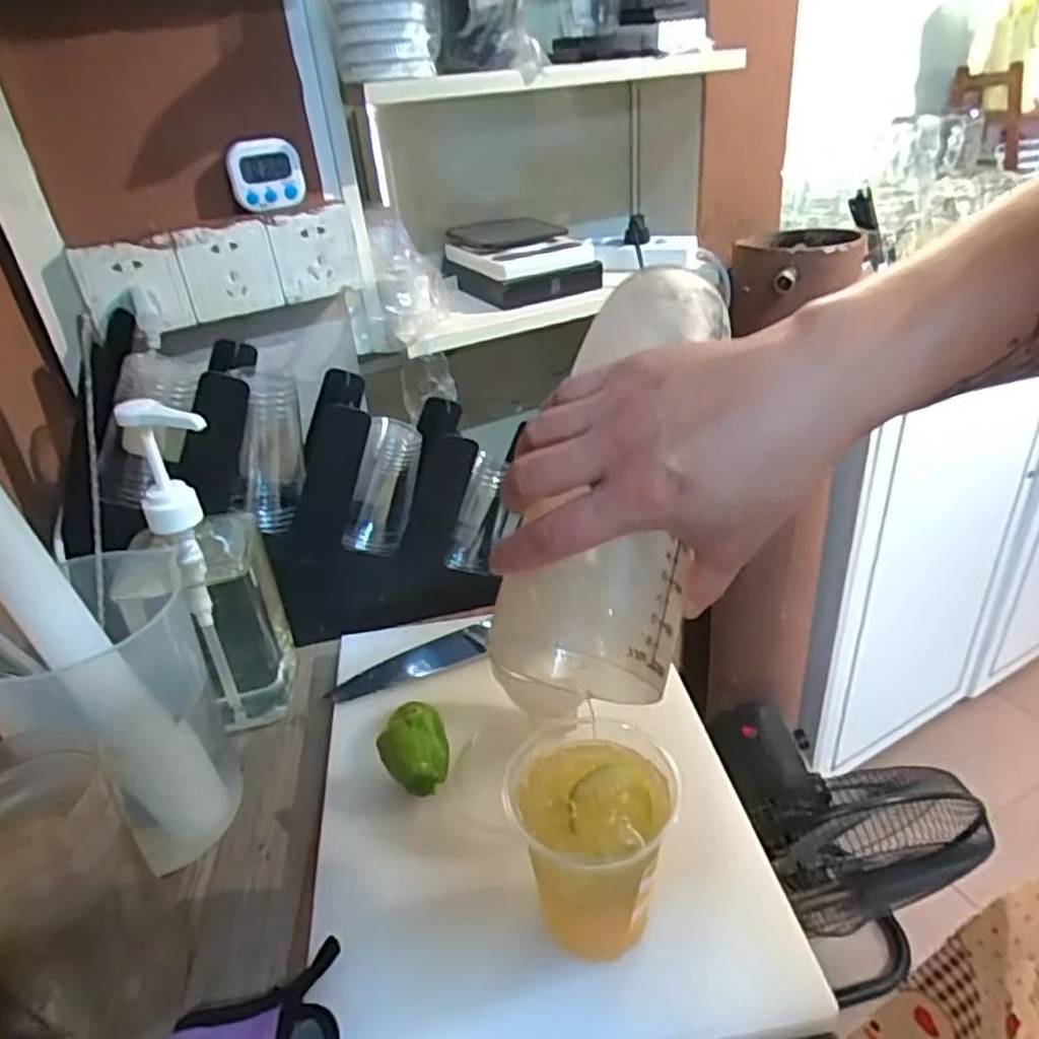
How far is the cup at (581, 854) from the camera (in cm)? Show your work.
Edges: (592, 716), (590, 961)
Actual size: about 14.5 cm
Size in the image = sqrt((592 - 590)^2 + (961 - 716)^2) = 245 px
Focal length: about 730 px
Distance = focal length * actual size / size in the image = 730 * 14.5 / 245 = 43.2 cm
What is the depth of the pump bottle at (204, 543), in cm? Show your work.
Edges: (129, 399), (279, 717)
Actual size: about 29.8 cm
Size in the image = sqrt((279 - 129)^2 + (717 - 399)^2) = 352 px
Distance = focal length * actual size / size in the image = 730 * 29.8 / 352 = 61.8 cm
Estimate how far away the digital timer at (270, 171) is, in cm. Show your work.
Edges: (227, 175), (304, 176)
Actual size: about 7.6 cm
Size in the image = sqrt((304 - 227)^2 + (176 - 175)^2) = 77 px
Distance = focal length * actual size / size in the image = 730 * 7.6 / 77 = 72.1 cm
